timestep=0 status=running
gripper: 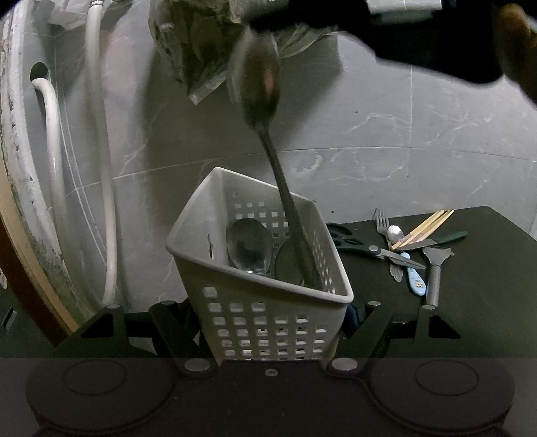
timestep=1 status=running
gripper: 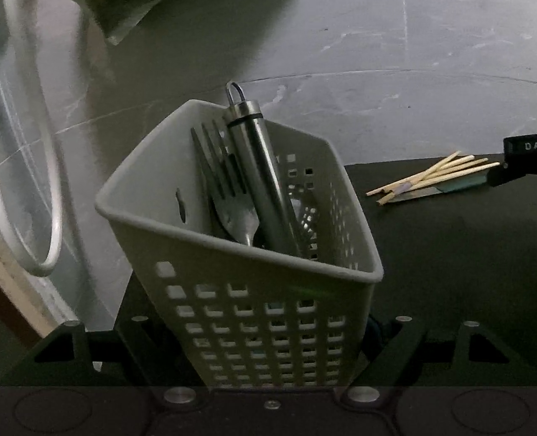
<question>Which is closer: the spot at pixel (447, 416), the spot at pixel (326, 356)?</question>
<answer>The spot at pixel (447, 416).</answer>
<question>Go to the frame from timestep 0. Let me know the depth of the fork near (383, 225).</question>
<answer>42.1 centimetres.</answer>
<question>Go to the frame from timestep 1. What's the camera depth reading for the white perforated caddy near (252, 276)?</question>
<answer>8.9 centimetres.</answer>
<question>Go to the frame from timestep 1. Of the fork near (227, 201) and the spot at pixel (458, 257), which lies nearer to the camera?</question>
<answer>The fork near (227, 201).</answer>
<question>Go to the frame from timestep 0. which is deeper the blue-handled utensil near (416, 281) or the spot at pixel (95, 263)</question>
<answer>The spot at pixel (95, 263).</answer>
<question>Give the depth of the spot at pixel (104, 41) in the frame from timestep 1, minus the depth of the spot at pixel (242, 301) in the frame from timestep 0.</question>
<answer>22.0 centimetres.</answer>
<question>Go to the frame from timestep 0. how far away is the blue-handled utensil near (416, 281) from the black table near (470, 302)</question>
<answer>8.8 centimetres.</answer>
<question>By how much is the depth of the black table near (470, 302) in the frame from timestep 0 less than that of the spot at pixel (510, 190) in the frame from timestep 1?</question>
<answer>10.2 centimetres.</answer>
